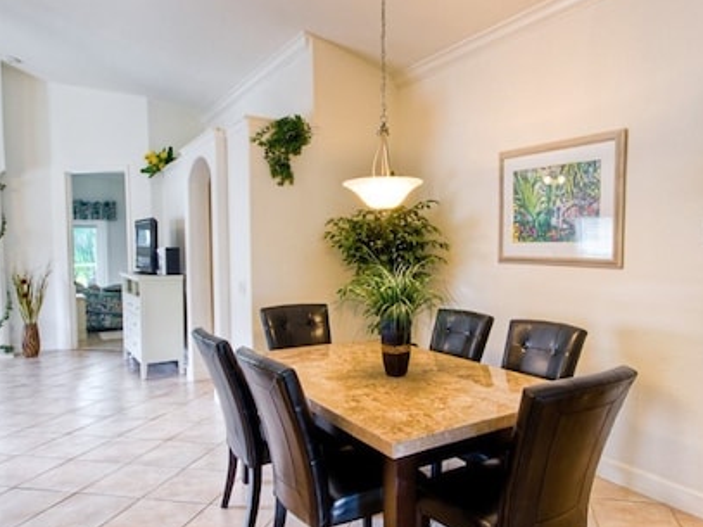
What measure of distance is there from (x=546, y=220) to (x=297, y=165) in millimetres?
2103

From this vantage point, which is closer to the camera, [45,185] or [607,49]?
[607,49]

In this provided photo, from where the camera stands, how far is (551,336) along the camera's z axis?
2.50m

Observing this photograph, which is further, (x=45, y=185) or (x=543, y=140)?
(x=45, y=185)

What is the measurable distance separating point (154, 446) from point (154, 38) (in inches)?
145

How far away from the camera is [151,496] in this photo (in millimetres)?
2998

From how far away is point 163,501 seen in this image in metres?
2.93

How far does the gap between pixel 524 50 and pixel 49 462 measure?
413 centimetres

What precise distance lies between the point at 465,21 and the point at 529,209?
1398 millimetres

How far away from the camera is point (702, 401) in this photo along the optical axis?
2393 millimetres

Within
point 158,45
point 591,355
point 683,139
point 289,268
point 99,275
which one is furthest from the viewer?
point 99,275

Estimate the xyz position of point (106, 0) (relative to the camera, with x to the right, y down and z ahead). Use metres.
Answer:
(-2.00, -2.17, 4.54)

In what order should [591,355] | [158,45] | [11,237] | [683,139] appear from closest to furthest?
[683,139]
[591,355]
[158,45]
[11,237]

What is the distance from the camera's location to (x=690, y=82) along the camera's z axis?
95.3 inches

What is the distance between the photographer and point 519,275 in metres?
3.46

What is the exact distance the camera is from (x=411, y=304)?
7.66 feet

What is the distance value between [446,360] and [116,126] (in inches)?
245

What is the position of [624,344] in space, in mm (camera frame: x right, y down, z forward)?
(1555, 461, 2755)

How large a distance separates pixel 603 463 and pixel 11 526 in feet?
10.5

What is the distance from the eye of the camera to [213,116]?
7.06 metres

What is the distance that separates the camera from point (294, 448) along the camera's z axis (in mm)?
1868

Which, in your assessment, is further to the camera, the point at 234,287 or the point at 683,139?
the point at 234,287

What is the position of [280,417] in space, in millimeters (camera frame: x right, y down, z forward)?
(-243, 551, 1871)
